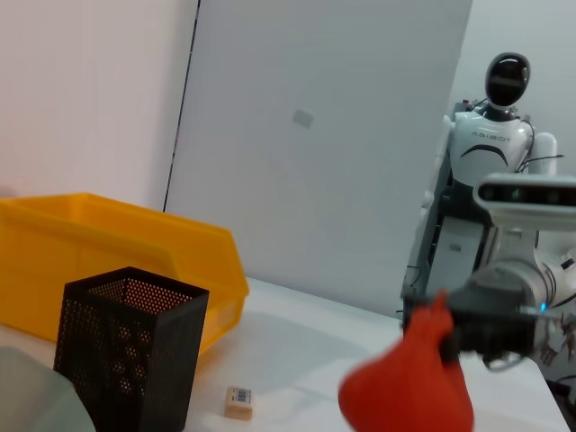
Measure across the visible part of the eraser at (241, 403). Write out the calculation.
True span ~ 2.1 cm
Endpoints: (226, 402), (252, 405)
Span in the image = sqrt((252 - 226)**2 + (405 - 402)**2) = 26 px
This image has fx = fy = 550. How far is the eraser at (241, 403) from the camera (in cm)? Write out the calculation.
Distance = focal length * true span / span in the image = 550 * 2.1 / 26 = 44.4 cm
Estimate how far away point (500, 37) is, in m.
2.59
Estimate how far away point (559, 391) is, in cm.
279.1
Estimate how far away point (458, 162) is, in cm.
234.6
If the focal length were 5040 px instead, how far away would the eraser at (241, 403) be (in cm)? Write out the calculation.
Distance = focal length * true span / span in the image = 5040 * 2.1 / 26 = 407.1 cm
